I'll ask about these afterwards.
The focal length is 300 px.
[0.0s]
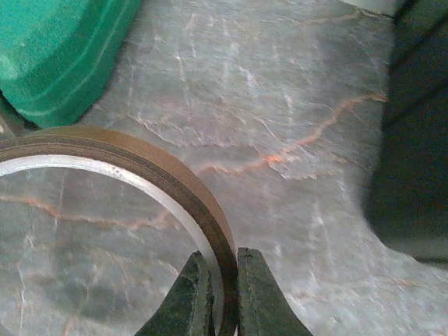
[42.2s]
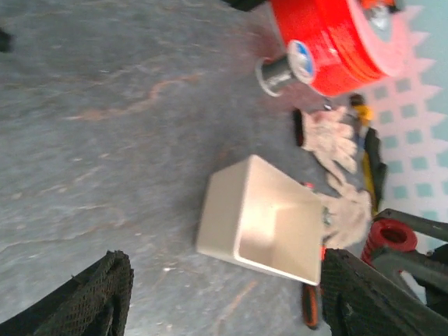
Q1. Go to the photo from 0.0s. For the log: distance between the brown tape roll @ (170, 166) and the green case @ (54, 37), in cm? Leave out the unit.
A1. 7.8

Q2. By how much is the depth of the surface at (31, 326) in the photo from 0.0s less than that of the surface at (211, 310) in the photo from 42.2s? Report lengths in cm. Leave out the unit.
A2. 20.3

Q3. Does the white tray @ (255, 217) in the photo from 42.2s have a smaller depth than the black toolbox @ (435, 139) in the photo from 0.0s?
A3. no

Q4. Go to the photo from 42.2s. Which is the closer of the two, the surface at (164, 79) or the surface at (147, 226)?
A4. surface at (147, 226)

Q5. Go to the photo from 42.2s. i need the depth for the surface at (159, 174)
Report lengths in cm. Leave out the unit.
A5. 31.9

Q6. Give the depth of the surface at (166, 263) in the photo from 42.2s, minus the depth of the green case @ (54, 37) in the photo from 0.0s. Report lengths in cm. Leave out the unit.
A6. 18.5

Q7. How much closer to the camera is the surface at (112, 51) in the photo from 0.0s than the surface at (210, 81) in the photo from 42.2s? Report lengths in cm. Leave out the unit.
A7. 23.7

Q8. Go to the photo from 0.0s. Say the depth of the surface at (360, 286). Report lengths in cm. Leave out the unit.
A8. 14.5

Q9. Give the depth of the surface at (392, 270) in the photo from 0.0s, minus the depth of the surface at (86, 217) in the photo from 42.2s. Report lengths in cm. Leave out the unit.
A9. -11.3

